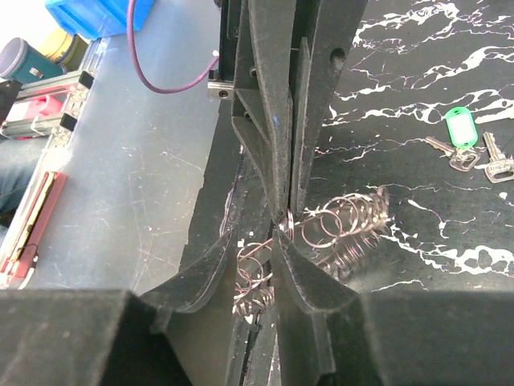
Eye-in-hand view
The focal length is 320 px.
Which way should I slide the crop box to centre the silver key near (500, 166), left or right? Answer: right
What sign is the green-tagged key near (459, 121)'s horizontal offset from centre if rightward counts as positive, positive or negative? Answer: positive
